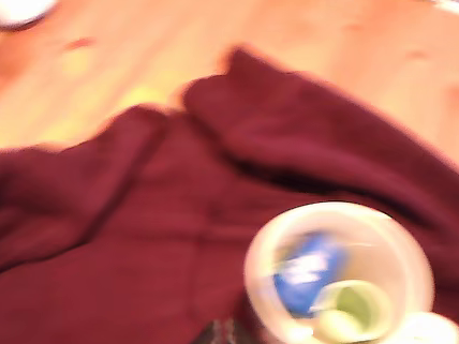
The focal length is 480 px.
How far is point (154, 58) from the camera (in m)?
0.427
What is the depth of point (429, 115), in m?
0.394
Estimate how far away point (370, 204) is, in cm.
32.6
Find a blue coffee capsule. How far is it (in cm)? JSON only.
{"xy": [312, 265], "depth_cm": 26.1}
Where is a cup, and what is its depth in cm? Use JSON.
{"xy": [386, 257], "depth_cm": 25.4}
